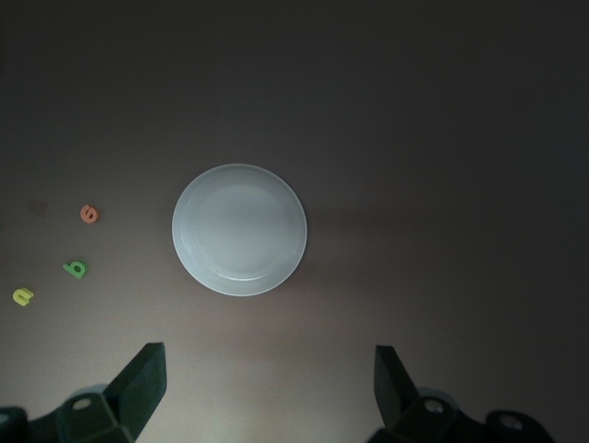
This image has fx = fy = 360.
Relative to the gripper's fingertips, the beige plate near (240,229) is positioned 0.07 m left, 0.00 m up and 0.38 m forward.
